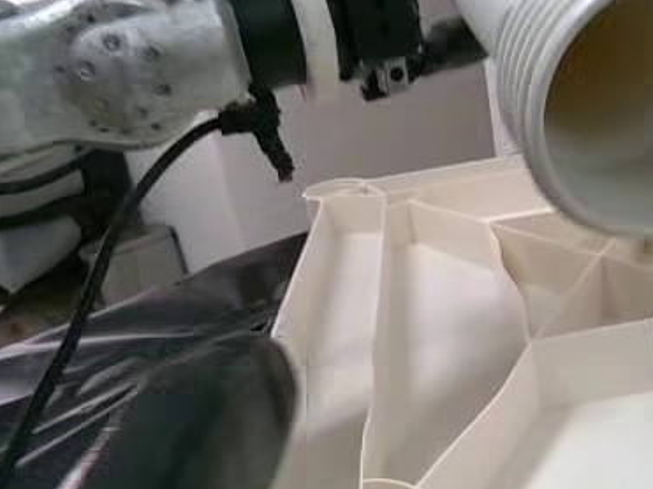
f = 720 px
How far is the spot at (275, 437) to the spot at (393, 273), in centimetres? About 39.3 centimetres
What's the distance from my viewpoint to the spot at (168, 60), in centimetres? About 25.5 centimetres
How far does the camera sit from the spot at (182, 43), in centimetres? About 25.5 centimetres
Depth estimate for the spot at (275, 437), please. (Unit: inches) About 3.7 inches
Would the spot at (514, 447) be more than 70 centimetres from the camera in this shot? No
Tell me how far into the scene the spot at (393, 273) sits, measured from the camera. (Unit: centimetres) About 48.2 centimetres
